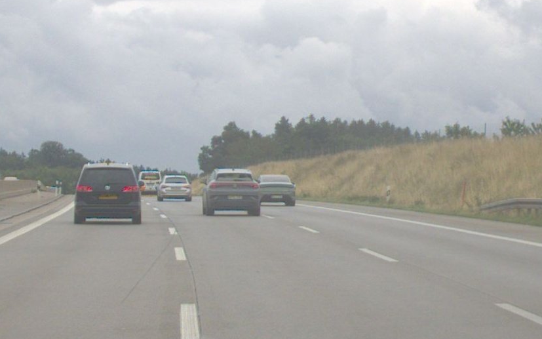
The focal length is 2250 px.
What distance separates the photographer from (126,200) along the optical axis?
196 feet

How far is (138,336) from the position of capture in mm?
20396

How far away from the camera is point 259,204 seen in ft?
244

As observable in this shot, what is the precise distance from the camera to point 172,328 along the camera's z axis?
21.3 metres

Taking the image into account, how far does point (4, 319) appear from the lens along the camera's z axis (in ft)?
73.5

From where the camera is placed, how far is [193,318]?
22.9 metres
